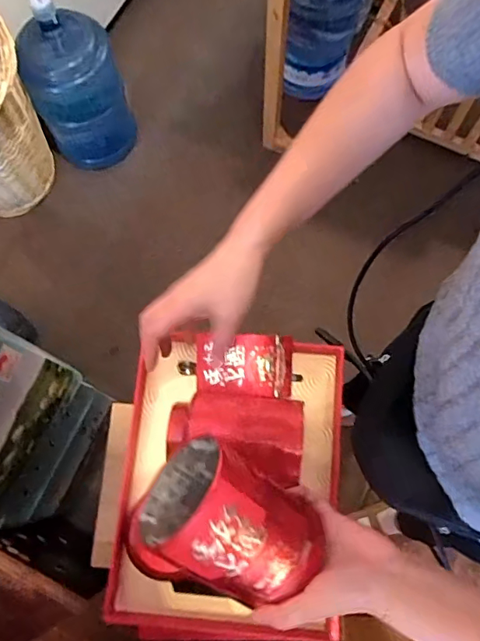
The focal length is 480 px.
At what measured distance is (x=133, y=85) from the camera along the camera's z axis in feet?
5.23

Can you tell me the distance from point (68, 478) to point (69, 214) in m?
0.71

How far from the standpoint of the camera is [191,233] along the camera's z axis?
1.43 m

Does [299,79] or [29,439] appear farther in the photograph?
[299,79]

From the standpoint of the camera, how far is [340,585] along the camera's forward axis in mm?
351

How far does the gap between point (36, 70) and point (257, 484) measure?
130.9 cm

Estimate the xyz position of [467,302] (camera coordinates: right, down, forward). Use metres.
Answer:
(0.140, -0.010, 0.297)

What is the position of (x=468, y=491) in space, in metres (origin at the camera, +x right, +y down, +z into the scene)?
(0.191, 0.144, 0.389)

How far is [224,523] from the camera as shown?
13.14 inches

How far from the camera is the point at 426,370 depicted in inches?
16.34

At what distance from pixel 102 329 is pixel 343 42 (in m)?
1.10

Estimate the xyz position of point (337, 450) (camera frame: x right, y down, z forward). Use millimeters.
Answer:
(106, 143, 512)

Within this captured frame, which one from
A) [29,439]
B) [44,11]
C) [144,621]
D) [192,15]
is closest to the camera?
[144,621]

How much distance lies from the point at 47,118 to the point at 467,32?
135.8 cm

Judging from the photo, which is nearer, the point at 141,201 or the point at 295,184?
the point at 295,184

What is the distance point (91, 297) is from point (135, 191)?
0.32 m

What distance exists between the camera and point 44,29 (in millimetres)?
1294

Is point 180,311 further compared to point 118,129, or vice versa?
point 118,129

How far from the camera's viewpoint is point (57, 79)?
1309 mm

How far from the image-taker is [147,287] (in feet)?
4.65

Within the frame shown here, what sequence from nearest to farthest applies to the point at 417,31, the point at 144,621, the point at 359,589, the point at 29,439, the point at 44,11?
the point at 359,589 < the point at 417,31 < the point at 144,621 < the point at 29,439 < the point at 44,11

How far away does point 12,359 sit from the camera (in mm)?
676

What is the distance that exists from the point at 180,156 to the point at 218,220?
0.667 ft
